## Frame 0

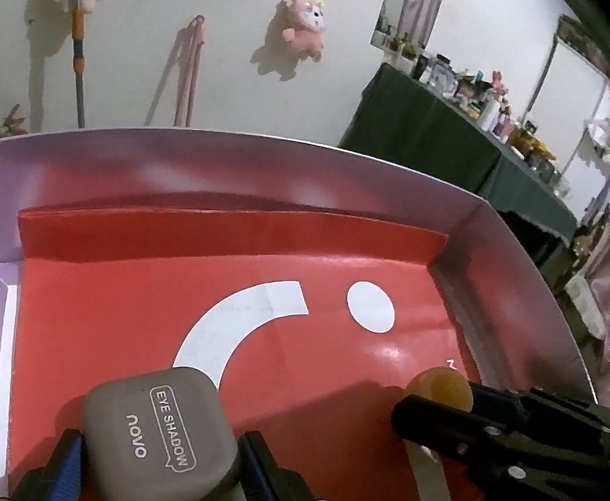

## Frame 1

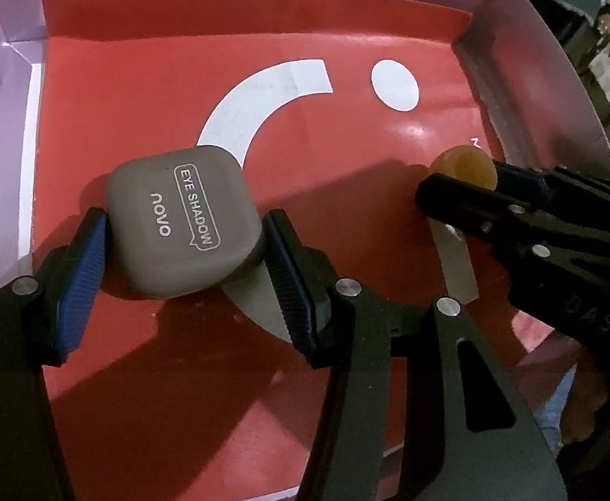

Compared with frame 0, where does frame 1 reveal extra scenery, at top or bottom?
bottom
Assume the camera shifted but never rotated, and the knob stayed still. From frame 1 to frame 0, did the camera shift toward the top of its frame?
yes
